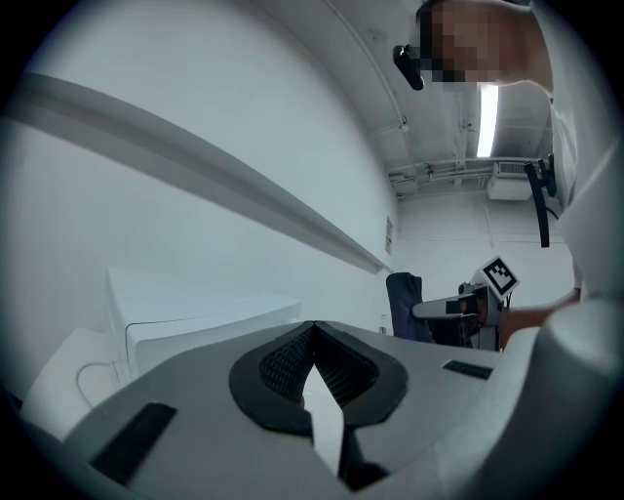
Which is more close to camera, point (321, 281) or point (308, 184)? Answer in a sentence.

It's point (308, 184).

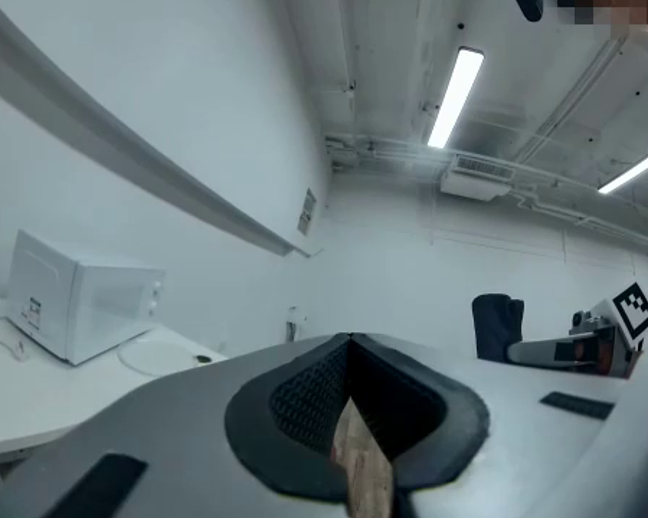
Which is more close to camera, point (372, 294) or point (442, 51)? Answer in a sentence.

It's point (442, 51).

